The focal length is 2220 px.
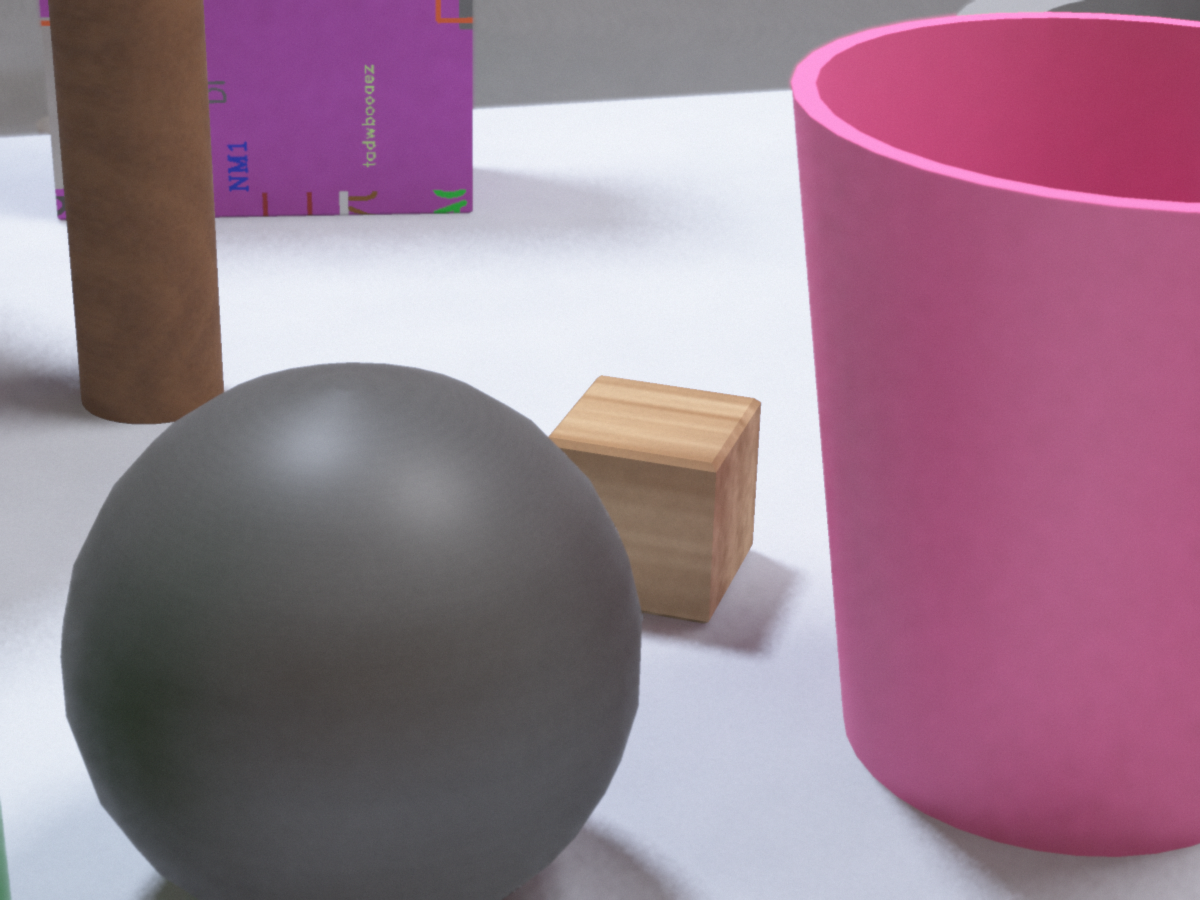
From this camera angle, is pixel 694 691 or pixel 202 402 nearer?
pixel 694 691

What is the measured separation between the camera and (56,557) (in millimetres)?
347

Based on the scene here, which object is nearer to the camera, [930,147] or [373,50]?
[930,147]

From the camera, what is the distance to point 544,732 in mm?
234

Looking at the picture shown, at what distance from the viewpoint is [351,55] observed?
0.478m

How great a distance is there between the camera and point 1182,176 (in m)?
0.307

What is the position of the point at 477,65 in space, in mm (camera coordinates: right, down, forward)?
(-160, -502, 2898)

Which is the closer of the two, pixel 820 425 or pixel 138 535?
pixel 138 535

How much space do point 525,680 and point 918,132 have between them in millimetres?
110

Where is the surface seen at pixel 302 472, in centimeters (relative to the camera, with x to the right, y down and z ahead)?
(-3.1, 0.2, 23.2)

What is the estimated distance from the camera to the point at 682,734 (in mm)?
305

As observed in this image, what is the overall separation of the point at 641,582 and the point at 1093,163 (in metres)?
0.089

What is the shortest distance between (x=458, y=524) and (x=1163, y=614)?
86 millimetres

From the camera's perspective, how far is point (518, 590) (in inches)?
9.14

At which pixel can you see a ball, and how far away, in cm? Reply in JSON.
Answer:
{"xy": [351, 642], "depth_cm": 22.5}

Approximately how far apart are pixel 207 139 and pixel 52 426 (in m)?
0.058

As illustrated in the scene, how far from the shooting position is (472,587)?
0.753 ft

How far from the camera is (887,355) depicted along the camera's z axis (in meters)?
0.259
